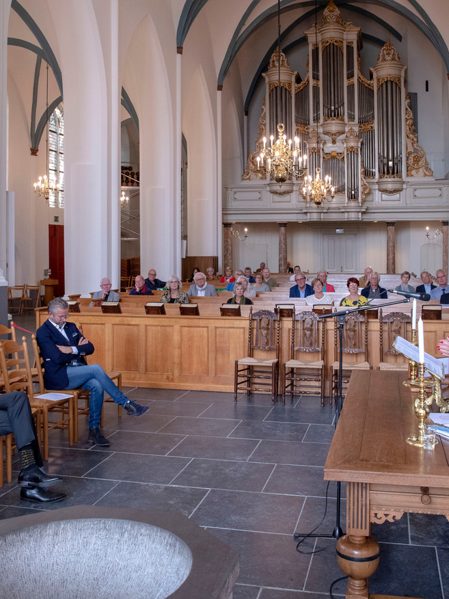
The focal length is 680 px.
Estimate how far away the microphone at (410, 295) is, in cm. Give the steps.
Opposite edges: (394, 292), (430, 295)
Physical size across the view ~ 17.8 cm
Apparent size = sqrt((430 - 394)**2 + (295 - 292)**2) = 36 px
Depth = focal length * physical size / apparent size = 680 * 17.8 / 36 = 336.2 cm
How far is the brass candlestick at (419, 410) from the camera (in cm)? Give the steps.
Opposite edges: (417, 363), (421, 447)
Physical size across the view ~ 34.5 cm
Apparent size = sqrt((421 - 417)**2 + (447 - 363)**2) = 84 px
Depth = focal length * physical size / apparent size = 680 * 34.5 / 84 = 279.3 cm
